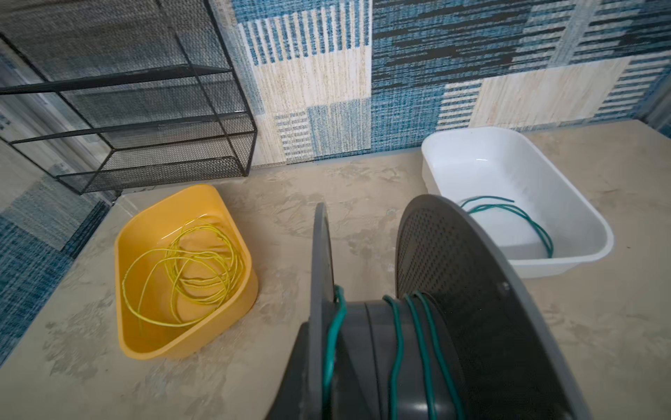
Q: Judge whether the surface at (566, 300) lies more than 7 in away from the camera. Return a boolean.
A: True
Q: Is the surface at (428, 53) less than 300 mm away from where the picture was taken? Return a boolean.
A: False
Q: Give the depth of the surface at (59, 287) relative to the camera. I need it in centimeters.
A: 40.4 cm.
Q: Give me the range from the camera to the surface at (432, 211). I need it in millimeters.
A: 129 mm.
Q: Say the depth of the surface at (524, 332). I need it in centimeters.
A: 6.8 cm.
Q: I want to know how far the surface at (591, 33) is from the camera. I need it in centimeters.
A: 39.7 cm.
